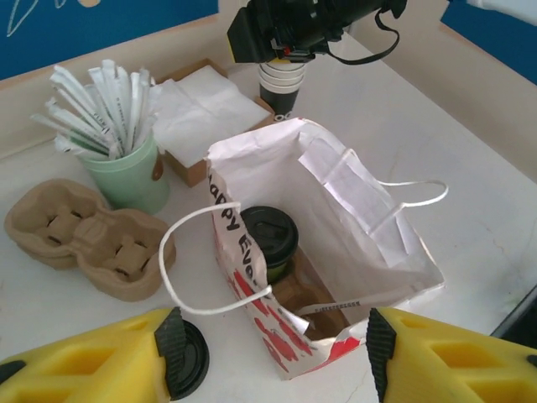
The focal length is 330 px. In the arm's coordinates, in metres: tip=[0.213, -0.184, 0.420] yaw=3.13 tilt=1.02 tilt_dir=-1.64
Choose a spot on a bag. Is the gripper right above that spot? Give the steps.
Bag: pixel (352, 201)
Where the gripper would land: (245, 392)
Gap right in the picture ≈ 0.099 m
Gap up in the picture ≈ 0.160 m
Picture right, in the arm's axes = (cos(yaw), sin(yaw)) = (cos(3.13), sin(3.13)) = (-1.000, 0.012)
Picture up, in the arm's axes = (-sin(yaw), cos(yaw)) = (-0.012, -1.000)
Move = gap right · picture right + gap up · picture up = 0.099 · (-1.000, 0.012) + 0.160 · (-0.012, -1.000) = (-0.101, -0.159) m
New position = tip + move = (0.213, -0.184) + (-0.101, -0.159) = (0.112, -0.343) m
Length of the move = √((-0.101)² + (-0.159)²) = 0.188 m
Lined up (within 0.02 m)? 0.188 ≥ 0.02, so no
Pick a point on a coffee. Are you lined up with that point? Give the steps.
Coffee: pixel (268, 237)
Where the gripper would land: (245, 392)
Gap right in the picture ≈ 0.021 m
Gap up in the picture ≈ 0.165 m
Picture right, in the arm's axes = (cos(yaw), sin(yaw)) = (cos(3.13), sin(3.13)) = (-1.000, 0.012)
Picture up, in the arm's axes = (-sin(yaw), cos(yaw)) = (-0.012, -1.000)
Move = gap right · picture right + gap up · picture up = 0.021 · (-1.000, 0.012) + 0.165 · (-0.012, -1.000) = (-0.023, -0.165) m
New position = tip + move = (0.213, -0.184) + (-0.023, -0.165) = (0.190, -0.349) m
Length of the move = √((-0.023)² + (-0.165)²) = 0.167 m
Lined up (within 0.02 m)? 0.167 ≥ 0.02, so no
